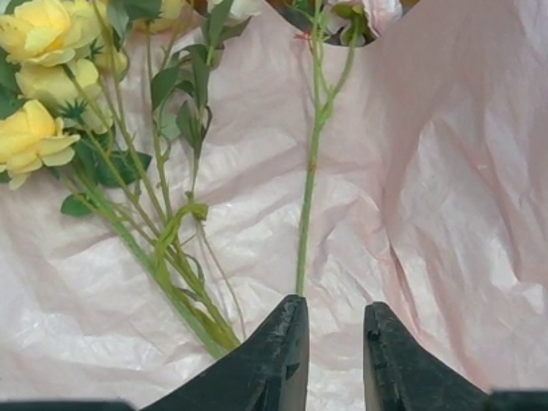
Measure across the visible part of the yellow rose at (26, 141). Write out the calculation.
Actual size ≈ 3.5 cm
Edge pixels: (10, 116), (42, 164)
Apparent size = √((42 − 10)² + (164 − 116)²) = 58 px
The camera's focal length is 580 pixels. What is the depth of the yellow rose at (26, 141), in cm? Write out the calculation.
Depth = focal length × actual size / apparent size = 580 × 3.5 / 58 = 35.0 cm
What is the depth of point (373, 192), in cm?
48.1
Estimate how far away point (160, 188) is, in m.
0.435
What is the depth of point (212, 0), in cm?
45.4
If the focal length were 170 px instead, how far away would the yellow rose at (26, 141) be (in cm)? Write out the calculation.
Depth = focal length × actual size / apparent size = 170 × 3.5 / 58 = 10.3 cm
